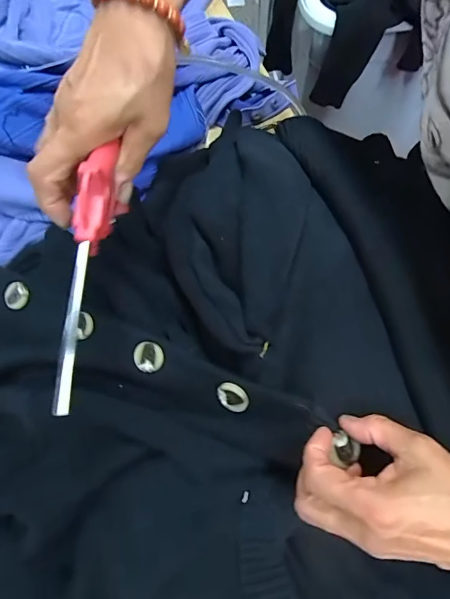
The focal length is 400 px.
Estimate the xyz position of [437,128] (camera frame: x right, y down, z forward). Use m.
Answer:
(0.130, -0.105, 0.244)

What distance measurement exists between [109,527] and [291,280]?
24.6 centimetres

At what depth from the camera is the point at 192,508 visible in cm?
32.6

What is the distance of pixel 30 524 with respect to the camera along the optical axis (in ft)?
1.001

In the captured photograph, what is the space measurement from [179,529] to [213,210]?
0.871 feet

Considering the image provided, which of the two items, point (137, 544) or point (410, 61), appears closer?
point (137, 544)

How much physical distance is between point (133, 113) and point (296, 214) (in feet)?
0.453

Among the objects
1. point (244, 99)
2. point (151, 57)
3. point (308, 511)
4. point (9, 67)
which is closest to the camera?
point (151, 57)

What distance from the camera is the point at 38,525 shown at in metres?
0.308

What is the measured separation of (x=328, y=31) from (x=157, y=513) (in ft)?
2.832

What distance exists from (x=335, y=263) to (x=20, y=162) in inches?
14.64

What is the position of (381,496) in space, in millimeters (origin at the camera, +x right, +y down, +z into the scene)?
(92, 116, 234)

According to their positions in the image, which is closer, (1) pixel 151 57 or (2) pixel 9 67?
(1) pixel 151 57

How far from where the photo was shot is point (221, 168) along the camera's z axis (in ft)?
1.292

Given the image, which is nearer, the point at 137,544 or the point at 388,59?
the point at 137,544

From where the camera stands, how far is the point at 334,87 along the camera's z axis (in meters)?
0.827

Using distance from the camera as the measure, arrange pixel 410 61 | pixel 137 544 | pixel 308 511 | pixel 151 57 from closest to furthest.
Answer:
pixel 151 57
pixel 308 511
pixel 137 544
pixel 410 61

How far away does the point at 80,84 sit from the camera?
0.807 ft

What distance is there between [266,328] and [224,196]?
0.380 feet

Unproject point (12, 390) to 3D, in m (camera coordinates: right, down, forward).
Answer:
(-0.200, 0.085, 0.374)

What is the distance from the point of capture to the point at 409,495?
9.14 inches

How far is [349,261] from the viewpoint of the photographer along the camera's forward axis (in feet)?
1.020

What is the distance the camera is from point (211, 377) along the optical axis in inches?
13.05
